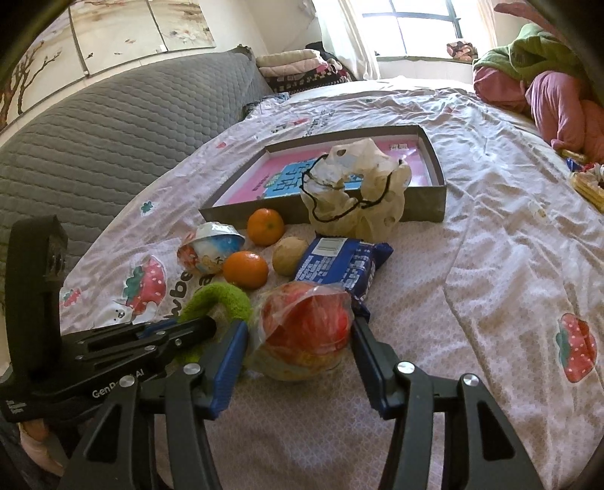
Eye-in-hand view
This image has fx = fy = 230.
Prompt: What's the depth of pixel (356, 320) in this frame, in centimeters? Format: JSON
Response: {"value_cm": 10.7}

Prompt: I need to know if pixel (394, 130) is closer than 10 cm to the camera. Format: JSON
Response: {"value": false}

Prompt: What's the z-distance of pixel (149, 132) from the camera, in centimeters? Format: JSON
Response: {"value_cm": 66.3}

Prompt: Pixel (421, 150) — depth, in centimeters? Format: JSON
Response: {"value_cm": 28.7}

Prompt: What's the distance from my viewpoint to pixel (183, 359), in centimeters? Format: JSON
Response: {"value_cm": 13.9}

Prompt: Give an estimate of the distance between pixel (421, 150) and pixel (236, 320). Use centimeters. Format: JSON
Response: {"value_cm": 34.4}

